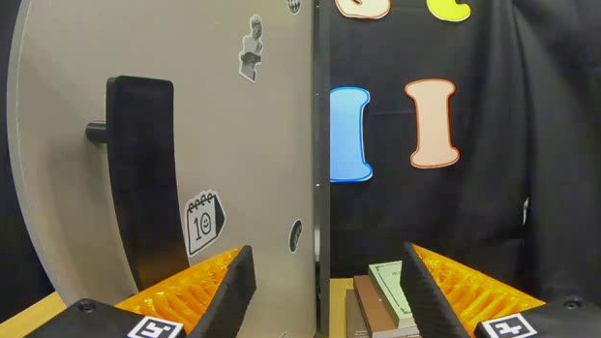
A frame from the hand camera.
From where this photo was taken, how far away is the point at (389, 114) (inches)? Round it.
about 34 in

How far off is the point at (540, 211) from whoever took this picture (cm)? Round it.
about 71 cm

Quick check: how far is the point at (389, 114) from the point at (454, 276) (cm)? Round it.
about 80 cm

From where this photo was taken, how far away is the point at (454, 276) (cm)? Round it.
about 11 cm

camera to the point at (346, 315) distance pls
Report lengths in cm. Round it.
about 67 cm

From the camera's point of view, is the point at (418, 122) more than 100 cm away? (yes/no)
no

